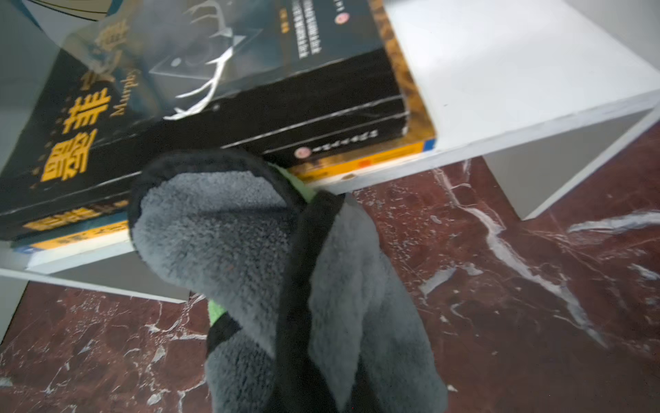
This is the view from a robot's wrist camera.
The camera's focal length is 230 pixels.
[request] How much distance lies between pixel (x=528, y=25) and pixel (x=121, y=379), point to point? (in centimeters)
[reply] Roughly 38.5 centimeters.
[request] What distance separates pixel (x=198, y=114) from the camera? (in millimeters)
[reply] About 111 millimeters from the camera.
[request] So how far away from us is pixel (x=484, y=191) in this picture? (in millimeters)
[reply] Maybe 211 millimeters.
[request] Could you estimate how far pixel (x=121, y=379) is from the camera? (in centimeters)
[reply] About 21.7 centimeters from the camera.
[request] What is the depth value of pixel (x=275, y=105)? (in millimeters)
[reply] About 101 millimeters.
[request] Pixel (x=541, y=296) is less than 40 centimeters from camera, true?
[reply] yes
